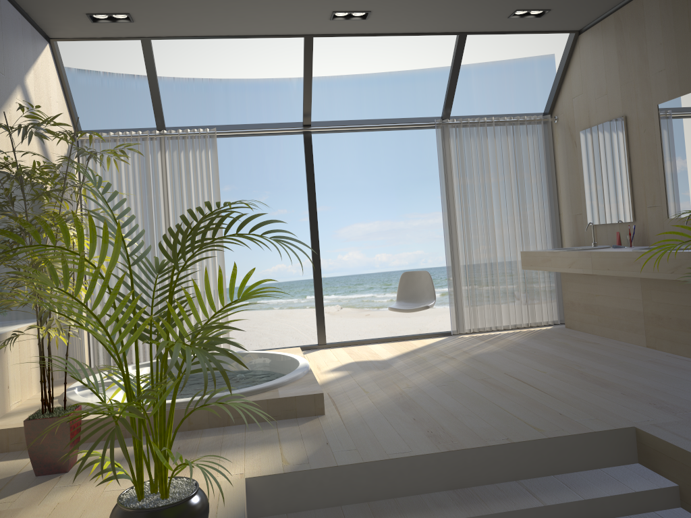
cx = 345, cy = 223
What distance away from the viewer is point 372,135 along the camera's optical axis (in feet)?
52.9

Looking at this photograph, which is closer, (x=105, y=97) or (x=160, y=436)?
(x=160, y=436)

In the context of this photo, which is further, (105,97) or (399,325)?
(399,325)

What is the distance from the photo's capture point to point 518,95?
15.8 meters

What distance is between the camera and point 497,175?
582cm

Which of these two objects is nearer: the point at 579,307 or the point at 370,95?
the point at 579,307

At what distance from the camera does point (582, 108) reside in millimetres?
5501

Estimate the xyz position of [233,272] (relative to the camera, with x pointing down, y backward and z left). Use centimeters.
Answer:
(14, -174, 33)

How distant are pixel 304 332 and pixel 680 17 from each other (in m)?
12.9

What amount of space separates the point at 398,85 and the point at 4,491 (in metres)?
14.7

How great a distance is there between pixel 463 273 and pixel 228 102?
11.4 metres

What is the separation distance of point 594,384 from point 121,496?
2.87 m

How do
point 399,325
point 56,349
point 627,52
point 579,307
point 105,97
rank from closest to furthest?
point 56,349
point 627,52
point 579,307
point 105,97
point 399,325

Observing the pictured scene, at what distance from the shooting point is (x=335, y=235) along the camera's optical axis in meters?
16.0

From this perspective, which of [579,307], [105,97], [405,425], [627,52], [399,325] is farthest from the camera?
[399,325]

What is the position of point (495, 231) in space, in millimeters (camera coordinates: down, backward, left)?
(77, -5852, -1471)

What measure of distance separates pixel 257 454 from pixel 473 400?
4.41ft

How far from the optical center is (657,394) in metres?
3.34

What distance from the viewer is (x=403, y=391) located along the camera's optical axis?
3.81 meters

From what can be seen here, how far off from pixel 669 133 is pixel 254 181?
12335mm

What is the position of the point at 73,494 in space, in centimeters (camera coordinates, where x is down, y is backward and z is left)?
(114, -250, 114)

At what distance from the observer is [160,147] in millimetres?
5398

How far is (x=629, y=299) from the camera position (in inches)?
189
